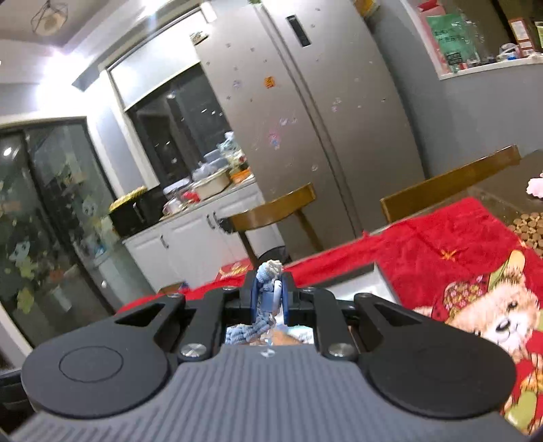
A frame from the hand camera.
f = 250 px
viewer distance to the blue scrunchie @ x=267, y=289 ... 5.1 inches
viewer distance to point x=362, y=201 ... 52.5 inches
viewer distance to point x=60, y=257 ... 55.4 inches
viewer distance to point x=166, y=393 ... 1.6 inches
